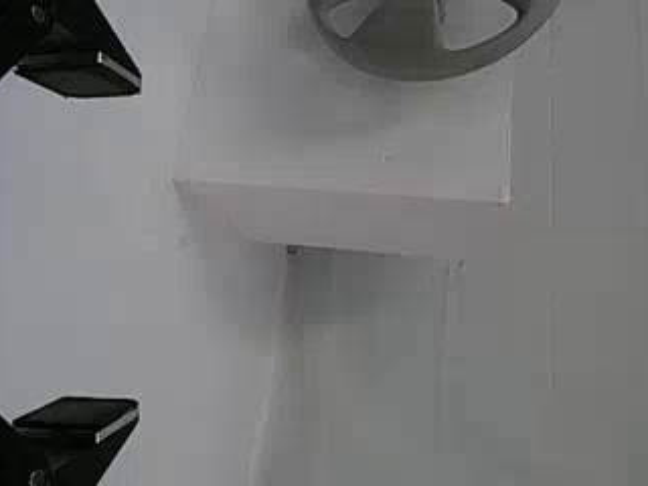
Which is the far one, the spot at 442,395 or the wheel at 401,51? -> the spot at 442,395
Camera-wise, the spot at 211,167 or the spot at 539,152, which is closer? -> the spot at 211,167
Tell me how far into the scene the spot at 203,82 sits, measured from the camera. -> roughly 23 inches
Please tell me the depth of the spot at 393,73 as seen from the camera. -> roughly 18 inches
Is the spot at 519,116 less than 100 inches from the camera? Return a boolean. -> true
